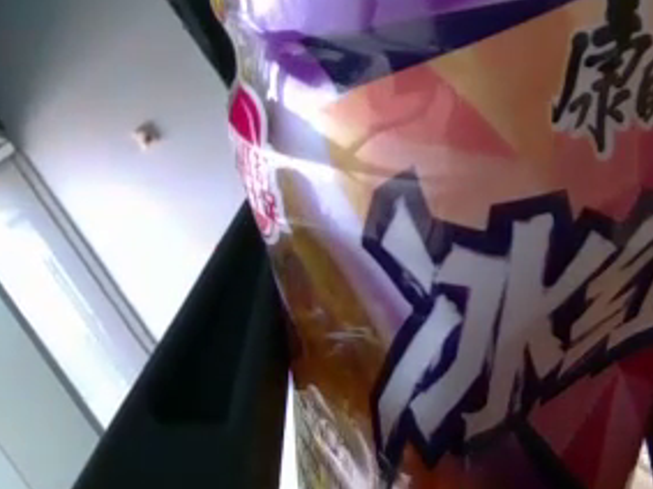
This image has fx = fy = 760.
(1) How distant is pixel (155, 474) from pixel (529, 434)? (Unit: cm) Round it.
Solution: Somewhere around 4 cm.
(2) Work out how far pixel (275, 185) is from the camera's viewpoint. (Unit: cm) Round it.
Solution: I'd estimate 8 cm.
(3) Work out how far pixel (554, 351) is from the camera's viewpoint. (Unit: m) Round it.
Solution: It's 0.08 m away.
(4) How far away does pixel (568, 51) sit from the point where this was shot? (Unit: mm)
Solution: Close to 65 mm.
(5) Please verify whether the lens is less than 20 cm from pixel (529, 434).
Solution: yes
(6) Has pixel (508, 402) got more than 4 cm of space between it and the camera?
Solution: yes
